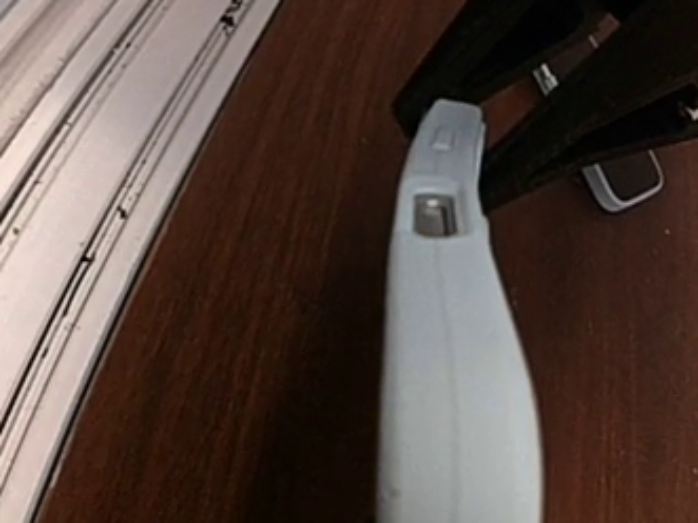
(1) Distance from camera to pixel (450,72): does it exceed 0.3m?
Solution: No.
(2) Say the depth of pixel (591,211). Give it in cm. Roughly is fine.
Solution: 39cm.
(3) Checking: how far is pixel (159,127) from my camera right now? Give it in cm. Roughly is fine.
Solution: 25cm.
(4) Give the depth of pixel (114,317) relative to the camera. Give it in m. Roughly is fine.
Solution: 0.22m.
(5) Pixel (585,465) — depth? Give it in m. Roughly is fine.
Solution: 0.32m.
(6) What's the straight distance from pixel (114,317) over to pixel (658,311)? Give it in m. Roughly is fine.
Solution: 0.31m.
